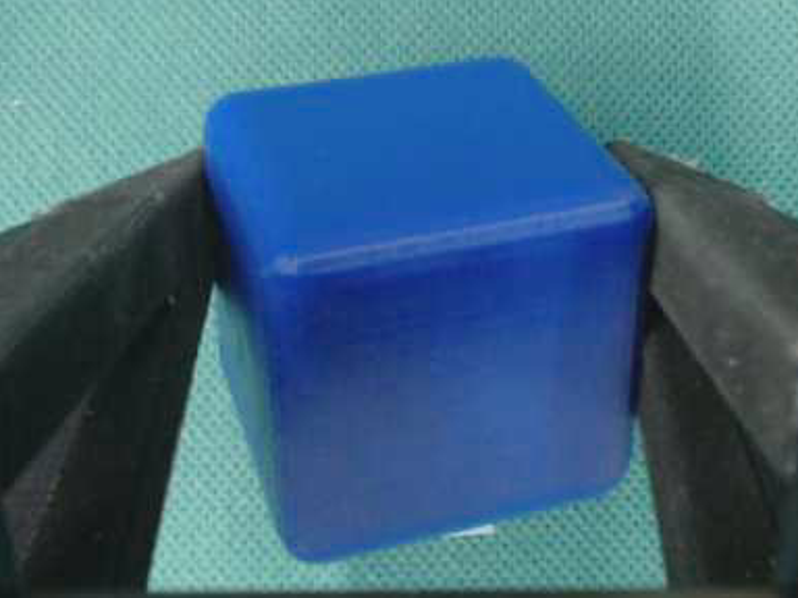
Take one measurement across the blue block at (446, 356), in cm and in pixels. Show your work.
Real size ~ 5.0 cm
Endpoints: (408, 71), (470, 528)
Apparent size = sqrt((470 - 408)**2 + (528 - 71)**2) = 461 px
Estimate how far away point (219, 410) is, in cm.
18.8
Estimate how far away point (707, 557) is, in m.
0.123
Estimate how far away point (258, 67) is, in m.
0.194
